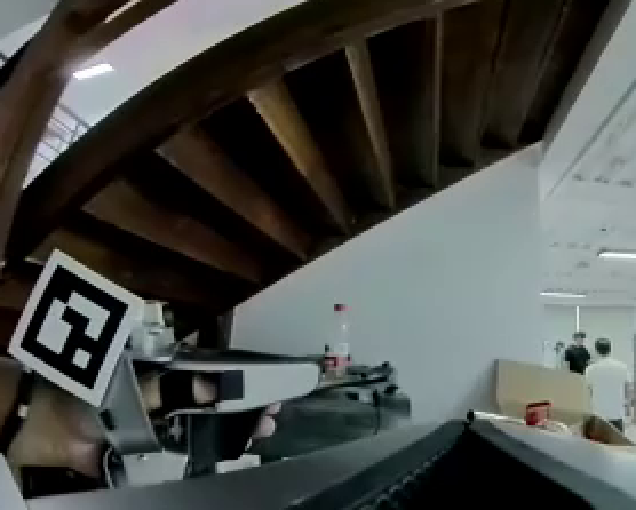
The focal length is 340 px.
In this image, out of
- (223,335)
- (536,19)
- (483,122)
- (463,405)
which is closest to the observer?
(536,19)

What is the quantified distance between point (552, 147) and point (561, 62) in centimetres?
54.3

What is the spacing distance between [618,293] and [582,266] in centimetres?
129.7

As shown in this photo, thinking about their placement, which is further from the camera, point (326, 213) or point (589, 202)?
point (589, 202)

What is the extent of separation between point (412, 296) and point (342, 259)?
0.443m

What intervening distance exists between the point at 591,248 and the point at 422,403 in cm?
341.9

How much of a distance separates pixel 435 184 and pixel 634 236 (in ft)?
10.395

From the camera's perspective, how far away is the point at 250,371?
0.234 meters

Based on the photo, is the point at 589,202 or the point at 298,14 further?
the point at 589,202

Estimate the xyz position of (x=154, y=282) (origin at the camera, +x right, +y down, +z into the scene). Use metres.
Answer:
(-0.704, 0.114, 1.567)

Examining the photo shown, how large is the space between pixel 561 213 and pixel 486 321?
2040 millimetres

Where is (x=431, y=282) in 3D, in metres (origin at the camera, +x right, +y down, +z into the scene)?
(0.608, 0.156, 1.843)

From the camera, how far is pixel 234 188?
1.299 metres

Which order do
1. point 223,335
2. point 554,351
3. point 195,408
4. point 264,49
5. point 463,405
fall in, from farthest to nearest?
point 554,351, point 223,335, point 463,405, point 264,49, point 195,408

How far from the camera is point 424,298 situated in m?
1.838

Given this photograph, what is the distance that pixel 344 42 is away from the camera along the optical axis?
31.78 inches

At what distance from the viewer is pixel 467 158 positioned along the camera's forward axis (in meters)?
1.773

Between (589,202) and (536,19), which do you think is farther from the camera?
(589,202)

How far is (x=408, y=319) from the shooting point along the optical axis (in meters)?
1.840

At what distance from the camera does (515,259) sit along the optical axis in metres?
1.764

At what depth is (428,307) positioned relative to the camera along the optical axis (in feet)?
5.981

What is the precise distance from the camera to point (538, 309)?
1684 mm

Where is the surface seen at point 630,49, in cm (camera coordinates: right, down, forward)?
(111.7, -84.6, 83.1)
